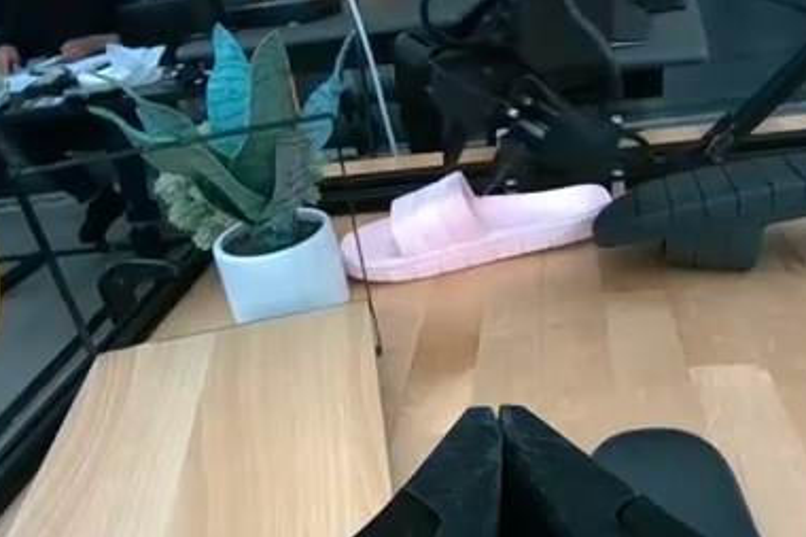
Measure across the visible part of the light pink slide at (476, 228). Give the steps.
Physical size ≈ 7.6 cm
Opposite edges: (465, 180), (484, 261)
Size in the image = √((484 - 465)² + (261 - 180)²) = 83 px
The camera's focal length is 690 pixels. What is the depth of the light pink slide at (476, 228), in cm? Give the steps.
Depth = focal length × physical size / size in the image = 690 × 7.6 / 83 = 63.2 cm
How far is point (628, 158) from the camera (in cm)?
71.1
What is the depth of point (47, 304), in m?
2.61
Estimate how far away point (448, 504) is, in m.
0.07
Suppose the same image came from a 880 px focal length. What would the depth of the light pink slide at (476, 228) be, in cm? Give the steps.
Depth = focal length × physical size / size in the image = 880 × 7.6 / 83 = 80.6 cm
